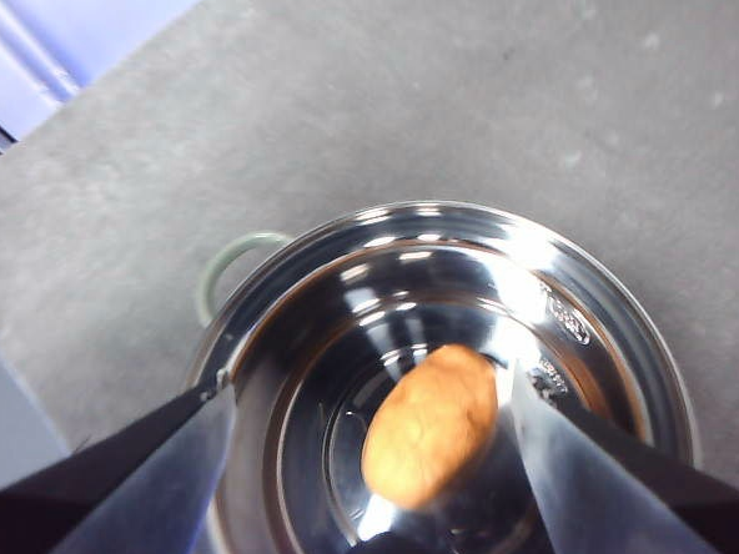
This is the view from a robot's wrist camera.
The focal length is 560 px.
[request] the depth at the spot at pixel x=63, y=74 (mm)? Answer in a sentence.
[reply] Relative to the camera, the spot at pixel x=63, y=74 sits at a depth of 1128mm.
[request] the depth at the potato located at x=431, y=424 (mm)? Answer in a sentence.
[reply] Relative to the camera, the potato located at x=431, y=424 sits at a depth of 285mm.
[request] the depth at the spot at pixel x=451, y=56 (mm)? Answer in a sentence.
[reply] Relative to the camera, the spot at pixel x=451, y=56 sits at a depth of 527mm.
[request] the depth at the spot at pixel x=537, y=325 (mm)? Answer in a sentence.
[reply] Relative to the camera, the spot at pixel x=537, y=325 sits at a depth of 317mm.
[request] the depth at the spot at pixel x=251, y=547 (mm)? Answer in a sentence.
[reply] Relative to the camera, the spot at pixel x=251, y=547 sits at a depth of 287mm.
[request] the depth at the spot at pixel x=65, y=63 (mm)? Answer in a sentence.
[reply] Relative to the camera, the spot at pixel x=65, y=63 sits at a depth of 1121mm.
